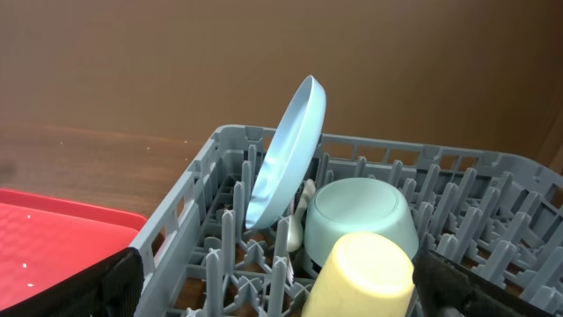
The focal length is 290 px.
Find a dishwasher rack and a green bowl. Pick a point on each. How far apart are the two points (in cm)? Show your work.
Dishwasher rack: pixel (202, 167), depth ≈ 34.7 cm
Green bowl: pixel (361, 216), depth ≈ 26.3 cm
Difference across the image ≈ 17.4 cm
Depth difference = 34.7 - 26.3 = 8.4 cm
Straight-line distance = √(difference across the image² + depth difference²) = √(17.4² + 8.4²) = 19.3 cm
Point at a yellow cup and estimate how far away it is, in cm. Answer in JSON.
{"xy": [364, 277], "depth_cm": 18.0}
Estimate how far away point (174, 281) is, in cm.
27.2
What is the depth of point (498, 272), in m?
0.309
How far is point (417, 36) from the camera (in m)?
0.506
